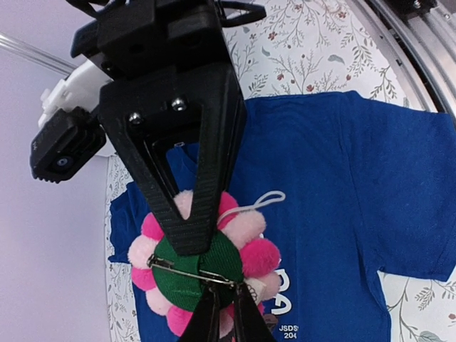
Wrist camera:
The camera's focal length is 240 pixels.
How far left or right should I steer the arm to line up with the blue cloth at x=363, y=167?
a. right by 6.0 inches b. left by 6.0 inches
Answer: a.
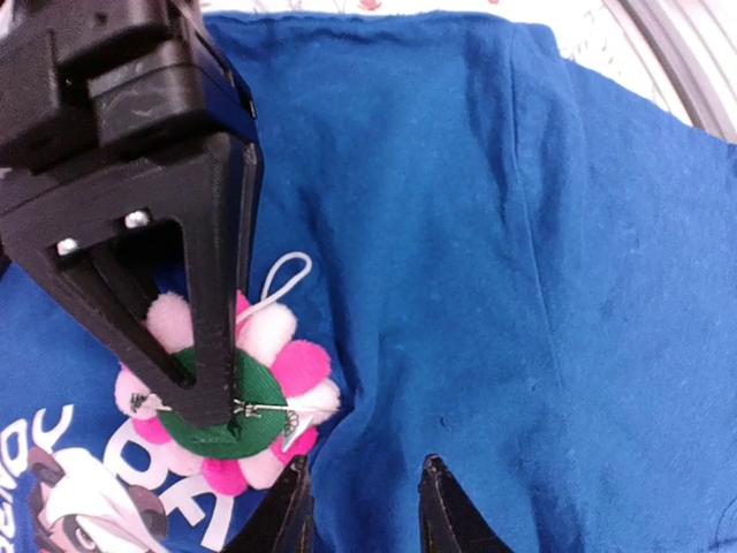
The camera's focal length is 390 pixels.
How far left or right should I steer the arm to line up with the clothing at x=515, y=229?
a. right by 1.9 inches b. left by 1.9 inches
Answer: a.
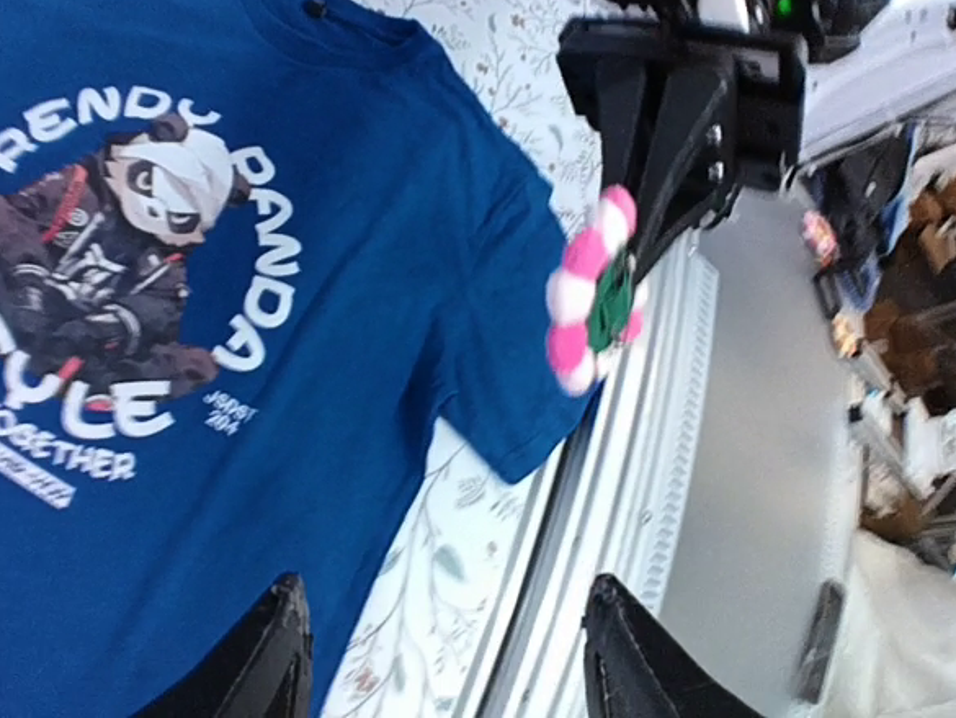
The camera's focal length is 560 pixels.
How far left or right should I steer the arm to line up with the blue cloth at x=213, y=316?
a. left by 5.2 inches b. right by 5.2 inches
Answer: a.
